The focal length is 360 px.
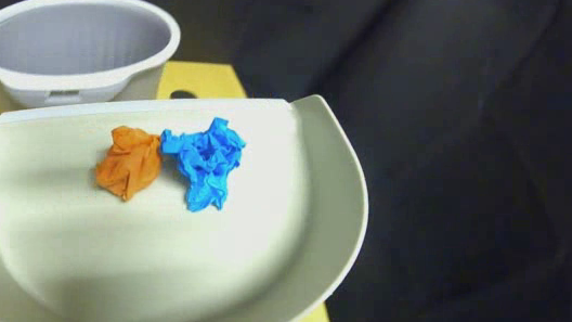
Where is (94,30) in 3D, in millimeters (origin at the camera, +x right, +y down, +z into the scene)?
(-227, -201, 370)

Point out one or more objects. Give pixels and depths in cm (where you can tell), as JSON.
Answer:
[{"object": "white dustpan", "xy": [127, 253], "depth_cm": 14.5}, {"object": "orange paper wad", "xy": [129, 162], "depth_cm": 16.1}, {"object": "blue paper wad", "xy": [205, 159], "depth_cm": 17.7}, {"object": "white ribbed garbage bin", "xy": [73, 49]}]

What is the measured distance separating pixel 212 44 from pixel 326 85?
10.19 inches

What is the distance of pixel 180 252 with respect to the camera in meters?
0.154

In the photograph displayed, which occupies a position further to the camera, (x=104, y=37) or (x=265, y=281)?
(x=104, y=37)

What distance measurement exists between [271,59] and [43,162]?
1.875ft

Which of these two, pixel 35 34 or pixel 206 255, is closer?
pixel 206 255

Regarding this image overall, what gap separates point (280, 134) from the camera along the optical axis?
0.678 feet

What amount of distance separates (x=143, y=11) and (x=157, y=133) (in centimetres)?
27.2

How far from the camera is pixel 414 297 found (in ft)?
1.863

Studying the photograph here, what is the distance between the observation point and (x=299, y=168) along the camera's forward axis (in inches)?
7.88

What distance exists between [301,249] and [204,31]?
50.8cm

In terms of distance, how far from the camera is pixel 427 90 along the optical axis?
56.3 cm

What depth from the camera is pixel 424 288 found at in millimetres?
558

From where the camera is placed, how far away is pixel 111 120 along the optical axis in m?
0.174

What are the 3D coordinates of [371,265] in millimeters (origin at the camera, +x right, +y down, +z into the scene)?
(181, 218, 647)

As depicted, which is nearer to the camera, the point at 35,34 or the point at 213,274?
the point at 213,274

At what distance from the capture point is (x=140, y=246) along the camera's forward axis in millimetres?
149
